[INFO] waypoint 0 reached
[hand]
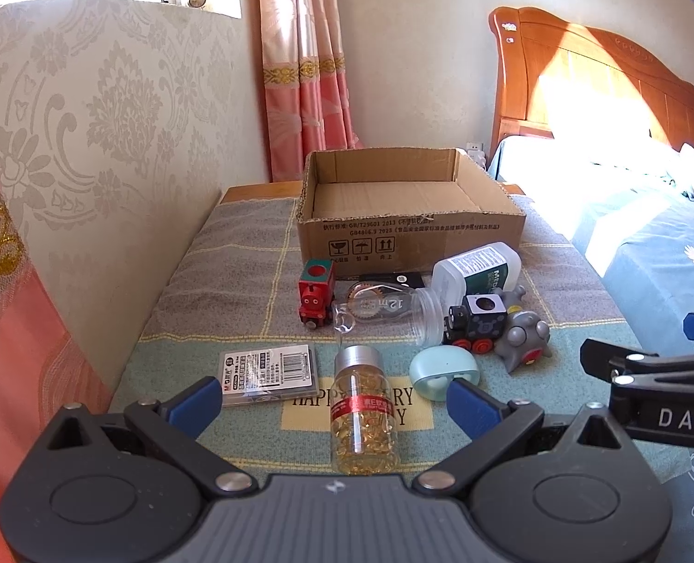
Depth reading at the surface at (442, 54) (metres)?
1.262 meters

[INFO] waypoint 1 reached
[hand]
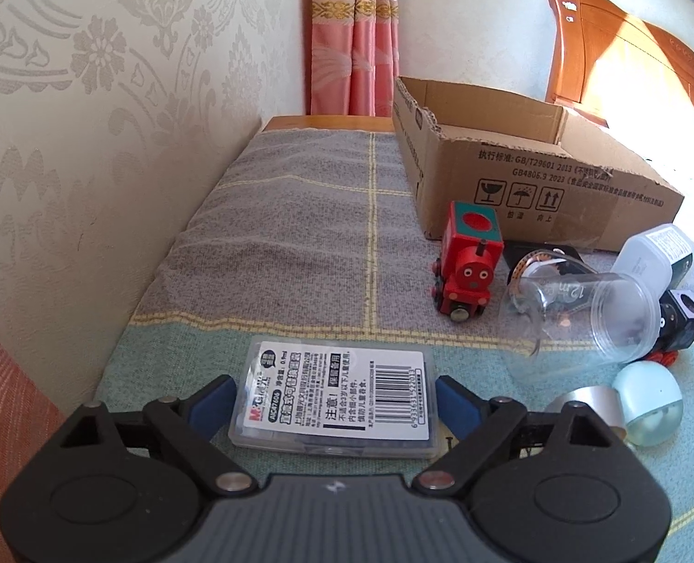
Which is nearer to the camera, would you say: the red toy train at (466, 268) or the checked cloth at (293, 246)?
The red toy train

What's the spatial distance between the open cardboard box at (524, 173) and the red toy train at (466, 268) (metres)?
0.091 meters

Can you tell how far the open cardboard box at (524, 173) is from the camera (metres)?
0.196 meters

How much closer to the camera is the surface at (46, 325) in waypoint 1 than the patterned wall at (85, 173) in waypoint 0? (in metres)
0.124 meters

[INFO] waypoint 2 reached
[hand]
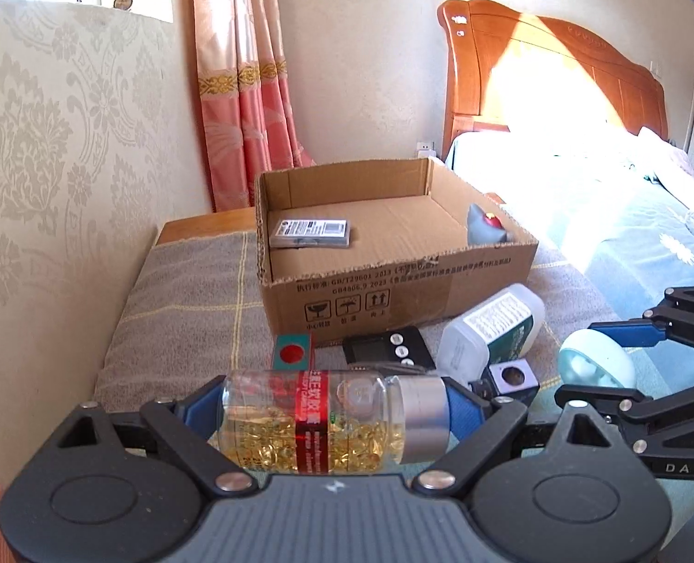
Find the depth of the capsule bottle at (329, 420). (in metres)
0.109 meters

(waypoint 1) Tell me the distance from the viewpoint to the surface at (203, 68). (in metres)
0.248 meters

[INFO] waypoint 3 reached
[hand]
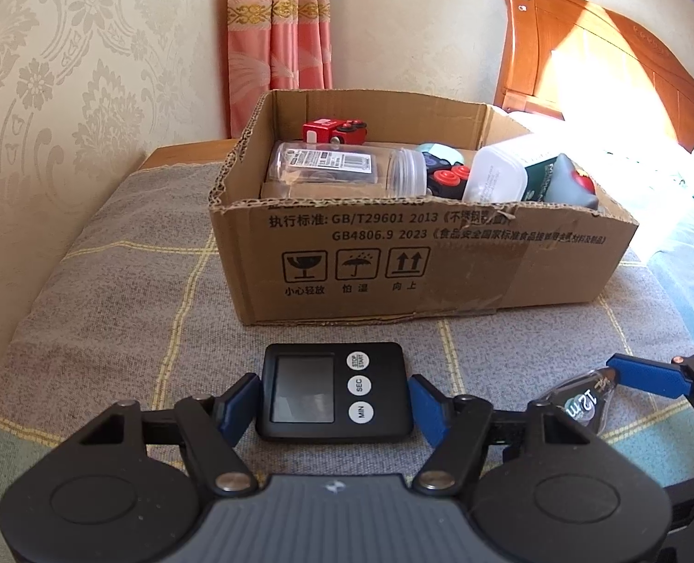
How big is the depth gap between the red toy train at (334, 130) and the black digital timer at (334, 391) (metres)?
0.164 meters

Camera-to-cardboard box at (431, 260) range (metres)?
0.165 meters

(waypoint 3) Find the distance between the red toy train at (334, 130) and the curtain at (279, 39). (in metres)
0.535 meters

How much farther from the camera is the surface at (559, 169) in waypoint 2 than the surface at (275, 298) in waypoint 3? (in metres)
0.843 meters

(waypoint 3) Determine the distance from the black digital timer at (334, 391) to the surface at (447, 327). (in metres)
0.086 meters

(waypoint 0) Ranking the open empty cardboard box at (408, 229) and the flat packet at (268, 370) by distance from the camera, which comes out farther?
The open empty cardboard box

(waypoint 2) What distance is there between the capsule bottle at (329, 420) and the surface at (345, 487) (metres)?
0.057 meters

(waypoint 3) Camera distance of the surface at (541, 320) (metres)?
0.203 meters

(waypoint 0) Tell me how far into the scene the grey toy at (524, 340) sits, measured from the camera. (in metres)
0.271 meters

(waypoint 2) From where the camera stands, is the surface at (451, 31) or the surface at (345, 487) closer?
The surface at (345, 487)

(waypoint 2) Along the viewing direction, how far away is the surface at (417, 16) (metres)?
1.134 meters

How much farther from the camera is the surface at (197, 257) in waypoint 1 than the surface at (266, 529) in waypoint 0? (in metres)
0.171 meters

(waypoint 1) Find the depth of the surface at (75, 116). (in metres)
0.116 meters

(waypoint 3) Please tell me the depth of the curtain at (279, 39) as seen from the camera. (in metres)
0.627 meters

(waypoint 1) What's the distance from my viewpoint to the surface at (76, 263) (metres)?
0.134 meters

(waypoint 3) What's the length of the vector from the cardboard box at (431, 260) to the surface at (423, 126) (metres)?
0.258 meters

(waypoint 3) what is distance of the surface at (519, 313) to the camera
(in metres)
0.207 meters

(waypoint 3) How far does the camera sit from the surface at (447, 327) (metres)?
0.196 meters

